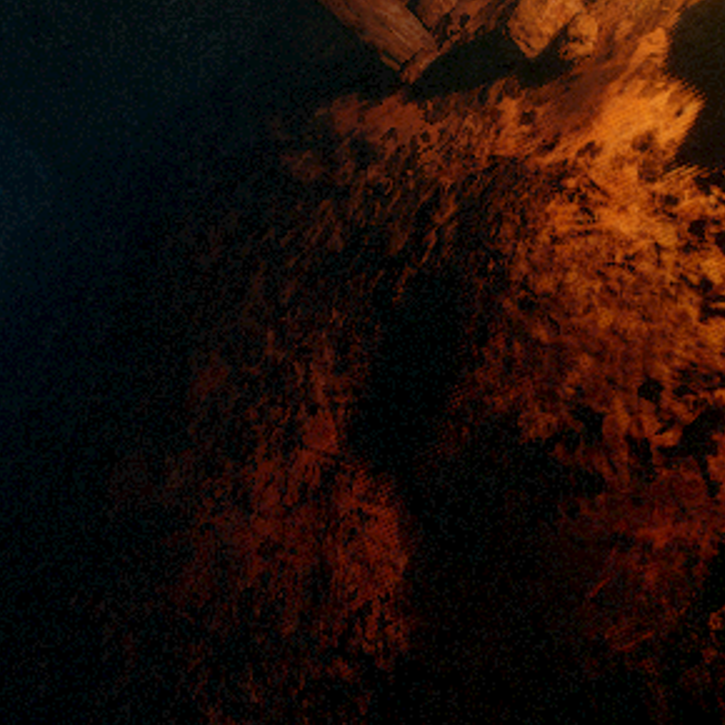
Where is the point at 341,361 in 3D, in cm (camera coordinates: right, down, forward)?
(-9, -3, 371)

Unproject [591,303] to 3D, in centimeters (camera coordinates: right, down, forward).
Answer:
(75, -20, 258)

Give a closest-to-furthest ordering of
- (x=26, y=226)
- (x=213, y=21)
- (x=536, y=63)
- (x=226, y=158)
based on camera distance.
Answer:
(x=536, y=63) < (x=226, y=158) < (x=213, y=21) < (x=26, y=226)

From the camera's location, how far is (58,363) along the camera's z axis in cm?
560

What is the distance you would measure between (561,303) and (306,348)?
1.56 meters

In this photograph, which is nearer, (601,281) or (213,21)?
(601,281)

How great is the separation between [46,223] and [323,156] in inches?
165

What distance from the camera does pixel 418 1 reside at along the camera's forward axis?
444 centimetres

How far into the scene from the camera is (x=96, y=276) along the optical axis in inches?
240

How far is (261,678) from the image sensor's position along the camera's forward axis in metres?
3.10

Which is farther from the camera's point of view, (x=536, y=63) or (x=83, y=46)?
(x=83, y=46)

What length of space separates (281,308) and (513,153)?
1.49 meters

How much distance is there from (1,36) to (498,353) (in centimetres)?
553

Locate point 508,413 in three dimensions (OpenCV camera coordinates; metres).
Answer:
(0.49, 0.15, 2.65)

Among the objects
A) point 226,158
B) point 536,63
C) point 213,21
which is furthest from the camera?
point 213,21

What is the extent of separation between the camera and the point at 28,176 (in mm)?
8088

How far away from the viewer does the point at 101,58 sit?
6.38 m

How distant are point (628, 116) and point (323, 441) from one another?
1.83 meters

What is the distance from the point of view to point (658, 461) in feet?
7.36

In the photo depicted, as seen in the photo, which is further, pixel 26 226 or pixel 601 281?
pixel 26 226

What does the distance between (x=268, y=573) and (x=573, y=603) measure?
4.79ft

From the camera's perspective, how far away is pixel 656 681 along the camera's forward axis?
200 centimetres

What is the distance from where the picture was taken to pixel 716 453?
2.14 m
